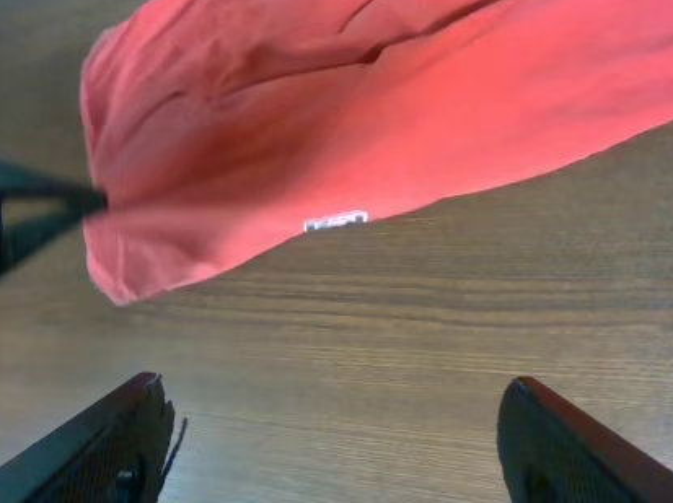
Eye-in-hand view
the red fabric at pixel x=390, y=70 left-right offset from the fingertips: 1.5 inches right
the red fabric above/below tool axis (wrist cam): 0.2 inches up
gripper advance needed to reach the red fabric: 11.9 inches
